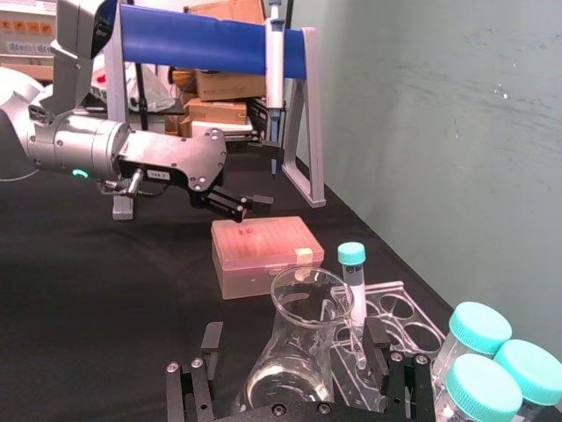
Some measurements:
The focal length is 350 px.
> the spot at pixel column 132, row 192 vs the spot at pixel column 334, row 183, which is further away
1. the spot at pixel column 334, row 183
2. the spot at pixel column 132, row 192
1.
> how far apart the spot at pixel column 334, row 183 and the spot at pixel column 214, row 206
1. 200 millimeters
2. 1125 millimeters
3. 356 millimeters
4. 633 millimeters
2.
> how far away is the spot at pixel column 337, row 164 from the camera in this shot
1. 1364 millimeters
2. 2724 millimeters
1.
